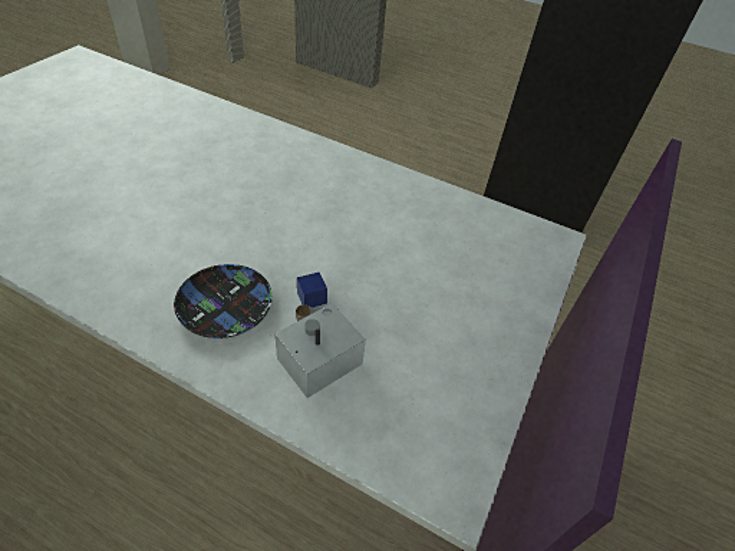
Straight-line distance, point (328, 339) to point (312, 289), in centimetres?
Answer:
14.5
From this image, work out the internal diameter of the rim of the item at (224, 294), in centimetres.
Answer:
17.5
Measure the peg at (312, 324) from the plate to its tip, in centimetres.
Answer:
1.4
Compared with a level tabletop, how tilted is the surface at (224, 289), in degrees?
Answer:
0
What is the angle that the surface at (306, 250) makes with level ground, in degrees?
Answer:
0
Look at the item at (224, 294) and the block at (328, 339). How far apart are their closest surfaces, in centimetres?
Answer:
7.1
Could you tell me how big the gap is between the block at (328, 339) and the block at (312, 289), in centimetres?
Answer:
5.9
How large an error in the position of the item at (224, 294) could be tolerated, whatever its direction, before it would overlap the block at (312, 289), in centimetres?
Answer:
5.1
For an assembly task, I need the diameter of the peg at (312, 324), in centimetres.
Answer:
2.6
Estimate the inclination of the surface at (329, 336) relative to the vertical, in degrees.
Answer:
90
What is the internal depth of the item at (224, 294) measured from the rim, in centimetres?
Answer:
2.0
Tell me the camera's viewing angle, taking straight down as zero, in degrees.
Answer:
43
